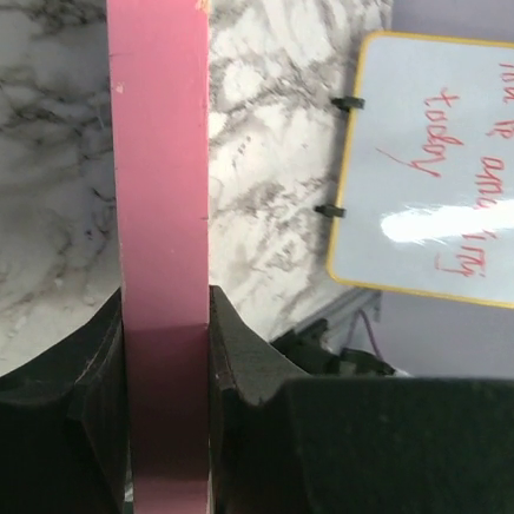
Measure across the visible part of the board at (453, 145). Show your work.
True size ≈ 34.8 cm
Opposite edges: (431, 294), (470, 39)
Size in the image = √((470 - 431)² + (294 - 39)²) = 258 px
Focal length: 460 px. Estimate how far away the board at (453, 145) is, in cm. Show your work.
Distance = focal length × true size / size in the image = 460 × 34.8 / 258 = 62.0 cm
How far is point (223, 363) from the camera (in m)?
0.085
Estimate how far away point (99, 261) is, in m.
0.396
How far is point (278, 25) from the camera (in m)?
0.519
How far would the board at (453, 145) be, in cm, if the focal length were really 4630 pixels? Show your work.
Distance = focal length × true size / size in the image = 4630 × 34.8 / 258 = 624.5 cm
